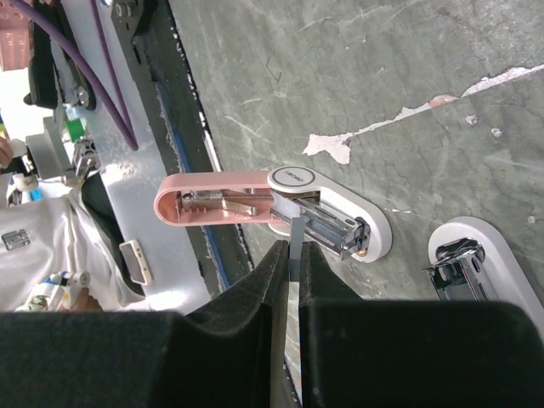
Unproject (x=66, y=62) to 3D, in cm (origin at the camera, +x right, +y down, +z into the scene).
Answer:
(-28.8, -20.0, 55.1)

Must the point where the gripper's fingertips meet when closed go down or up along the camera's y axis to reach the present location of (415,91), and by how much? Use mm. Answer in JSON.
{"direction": "up", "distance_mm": 58}

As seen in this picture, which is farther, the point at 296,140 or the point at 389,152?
the point at 296,140

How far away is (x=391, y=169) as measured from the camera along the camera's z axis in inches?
5.69

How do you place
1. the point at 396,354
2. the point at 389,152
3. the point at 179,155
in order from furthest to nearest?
the point at 179,155 → the point at 389,152 → the point at 396,354

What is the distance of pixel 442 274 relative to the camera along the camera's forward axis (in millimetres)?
116

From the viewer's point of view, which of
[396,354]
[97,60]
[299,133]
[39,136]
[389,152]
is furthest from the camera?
[39,136]

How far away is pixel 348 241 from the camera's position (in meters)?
0.159

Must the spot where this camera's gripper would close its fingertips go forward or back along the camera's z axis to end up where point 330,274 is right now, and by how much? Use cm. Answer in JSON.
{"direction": "back", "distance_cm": 4.6}

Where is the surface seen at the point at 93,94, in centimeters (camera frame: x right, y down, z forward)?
(-25.8, -16.0, 56.6)

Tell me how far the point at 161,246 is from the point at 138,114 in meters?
0.187

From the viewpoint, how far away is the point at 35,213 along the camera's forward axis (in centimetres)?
110.0

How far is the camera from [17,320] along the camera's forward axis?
36 mm

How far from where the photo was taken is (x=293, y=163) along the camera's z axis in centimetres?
20.1

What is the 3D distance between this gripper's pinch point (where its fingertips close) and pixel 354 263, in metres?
0.048

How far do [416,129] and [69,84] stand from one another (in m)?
0.562

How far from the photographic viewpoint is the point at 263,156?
22.5 centimetres

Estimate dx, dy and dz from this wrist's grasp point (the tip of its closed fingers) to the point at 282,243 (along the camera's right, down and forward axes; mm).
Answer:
(-6, -3, -8)

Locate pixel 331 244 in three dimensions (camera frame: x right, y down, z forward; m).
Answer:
(0.027, 0.018, 0.165)

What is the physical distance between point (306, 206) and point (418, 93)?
0.227 feet

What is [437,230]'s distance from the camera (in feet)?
0.410

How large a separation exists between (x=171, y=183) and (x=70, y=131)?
720 millimetres

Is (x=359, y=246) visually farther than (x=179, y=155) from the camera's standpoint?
No

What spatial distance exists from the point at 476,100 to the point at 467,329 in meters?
0.100

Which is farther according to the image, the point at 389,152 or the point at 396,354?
the point at 389,152

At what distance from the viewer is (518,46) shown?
9.4 centimetres

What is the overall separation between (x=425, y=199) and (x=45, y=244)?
1138mm
